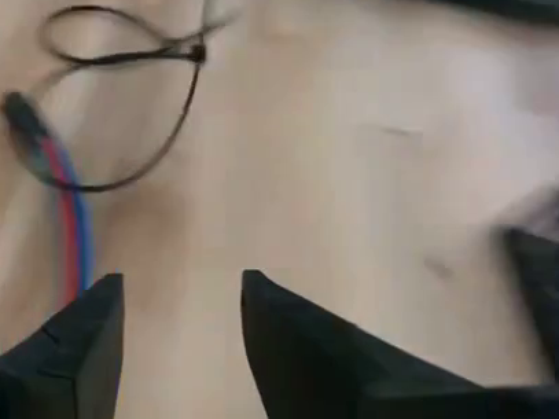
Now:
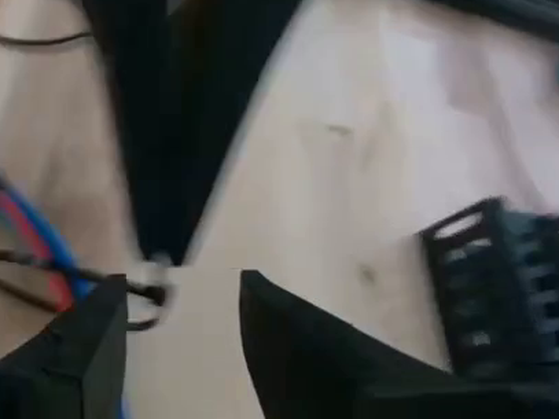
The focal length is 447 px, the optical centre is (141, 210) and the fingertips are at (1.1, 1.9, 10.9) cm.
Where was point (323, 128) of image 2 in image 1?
[385, 131]
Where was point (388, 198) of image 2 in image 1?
[456, 192]
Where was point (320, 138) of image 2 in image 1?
[382, 140]
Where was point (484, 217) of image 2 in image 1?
out of view
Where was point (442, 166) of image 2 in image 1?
[516, 163]
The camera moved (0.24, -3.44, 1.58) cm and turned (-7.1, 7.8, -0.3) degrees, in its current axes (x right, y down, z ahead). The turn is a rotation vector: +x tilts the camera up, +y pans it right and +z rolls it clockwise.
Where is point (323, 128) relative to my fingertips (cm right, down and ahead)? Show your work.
Match in image 1: (385, 131)
Lens distortion: small
Corrected for the turn = (385, 131) rotated by (7.1, -7.8, 0.3) degrees = (317, 80)
Disparity in y = 80 − 128 = -48 px
Pixels from centre = 80 − 210 = -130 px
Depth = (focal length × move down − pixels from centre × move ahead) / disparity = (447 × (-3.44) − (-130) × 1.58) / (-48) = (-1537.68 − (-205.4)) / (-48) = -1332.28 / (-48) = 27.8 cm
Right of the camera ≈ 11.5 cm
Down from the camera ≈ -5.2 cm
From the fingertips = (right, down, depth) − fingertips = (11.5, -5.2, 27.8) − (1.1, 1.9, 10.9) = (10.4, -7.1, 16.9) cm
Between the fingers? no
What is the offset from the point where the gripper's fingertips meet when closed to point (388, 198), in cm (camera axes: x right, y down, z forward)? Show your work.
Match in image 1: (456, 192)
Lens distortion: small
Corrected for the turn = (456, 192) rotated by (7.1, -7.8, 0.3) degrees = (376, 141)
Disparity in y = 141 − 198 = -57 px
Pixels from centre = 141 − 210 = -69 px
Depth = (focal length × move down − pixels from centre × move ahead) / disparity = (447 × (-3.44) − (-69) × 1.58) / (-57) = (-1537.68 − (-109.02)) / (-57) = -1428.66 / (-57) = 25.1 cm
Right of the camera = (x − centre x) × depth / focal length = (388 − 141) × 25.1 / 447 = 13.9 cm
Down from the camera = (y − centre y) × depth / focal length = (198 − 210) × 25.1 / 447 = -0.7 cm
From the fingertips = (right, down, depth) − fingertips = (13.9, -0.7, 25.1) − (1.1, 1.9, 10.9) = (12.8, -2.6, 14.2) cm
Between the fingers? no
